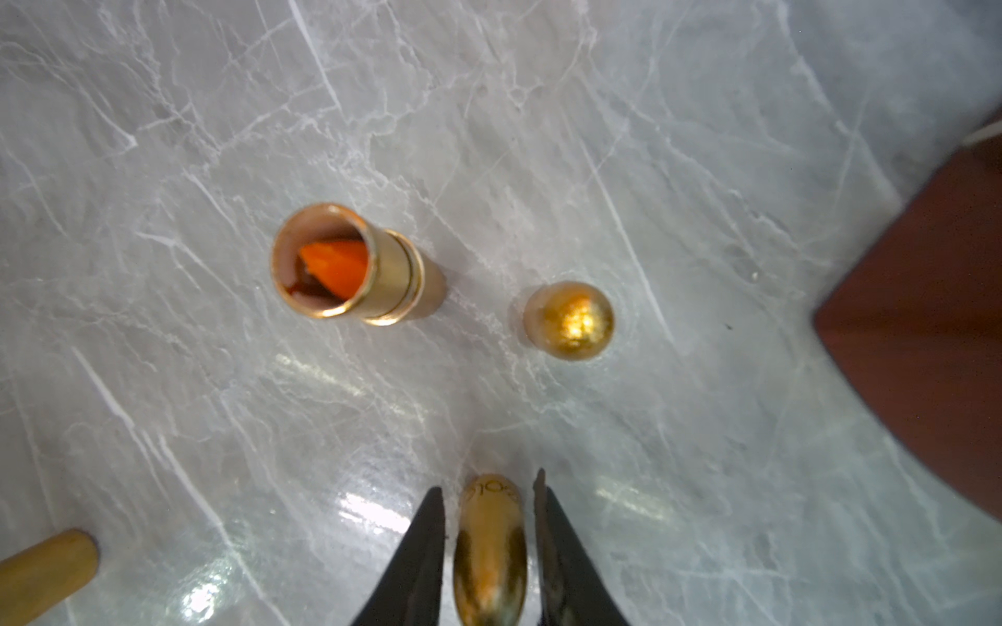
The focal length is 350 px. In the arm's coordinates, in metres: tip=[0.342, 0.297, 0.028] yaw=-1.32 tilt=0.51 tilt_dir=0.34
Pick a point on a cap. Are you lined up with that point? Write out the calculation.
Cap: at (491, 552)
Where the gripper would land: (492, 506)
Offset right in the picture ≈ 0.000 m
Offset up in the picture ≈ -0.002 m
Picture right, in the arm's axes = (cos(yaw), sin(yaw)) = (cos(-1.32), sin(-1.32)) = (0.248, -0.969)
Picture up, in the arm's axes = (-sin(yaw), cos(yaw)) = (0.969, 0.248)
Move = offset right × picture right + offset up × picture up = 0.000 × (0.248, -0.969) + (-0.002) × (0.969, 0.248) = (-0.002, 0.000) m
Goal = tip + move = (0.342, 0.297) + (-0.002, 0.000) = (0.340, 0.297) m
Distance to move = √((-0.002)² + 0.000²) = 0.002 m
Lined up (within 0.02 m)? 0.002 < 0.02, so yes
